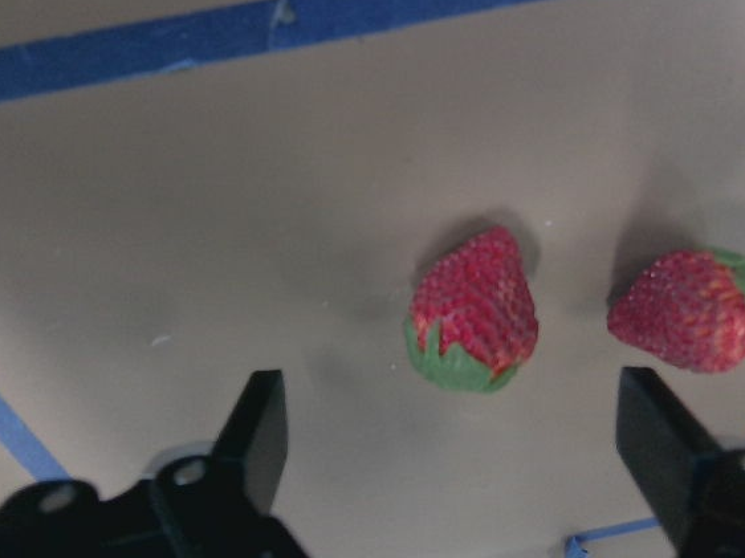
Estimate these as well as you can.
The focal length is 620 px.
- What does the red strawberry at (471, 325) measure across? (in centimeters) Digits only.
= 3
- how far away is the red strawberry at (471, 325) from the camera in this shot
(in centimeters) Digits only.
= 13
